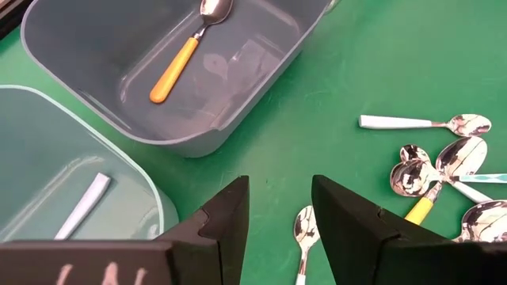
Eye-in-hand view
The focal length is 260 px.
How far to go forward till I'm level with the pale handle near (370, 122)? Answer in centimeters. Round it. about 20 cm
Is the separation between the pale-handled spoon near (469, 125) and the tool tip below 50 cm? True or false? true
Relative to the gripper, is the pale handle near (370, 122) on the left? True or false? false
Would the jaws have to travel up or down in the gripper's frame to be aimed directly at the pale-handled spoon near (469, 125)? down
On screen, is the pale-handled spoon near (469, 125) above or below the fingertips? above
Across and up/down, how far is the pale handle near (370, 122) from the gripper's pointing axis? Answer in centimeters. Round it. 12 cm right, 2 cm down
